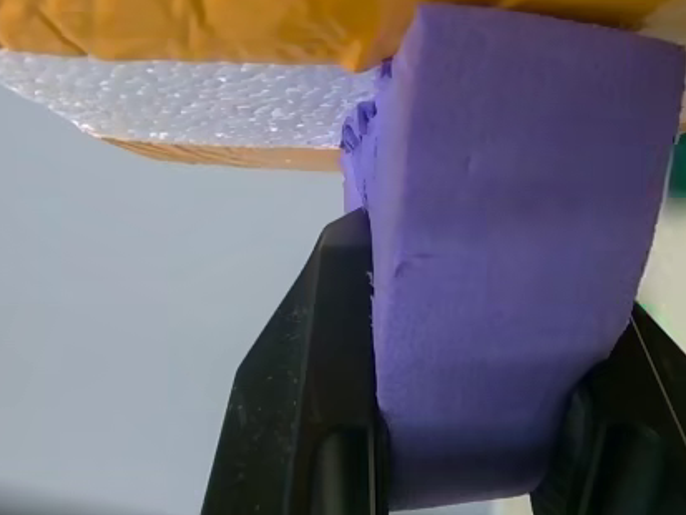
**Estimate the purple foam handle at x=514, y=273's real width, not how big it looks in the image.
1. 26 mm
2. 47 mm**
1.

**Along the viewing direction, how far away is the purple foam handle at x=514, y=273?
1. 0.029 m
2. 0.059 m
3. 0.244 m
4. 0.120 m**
2.

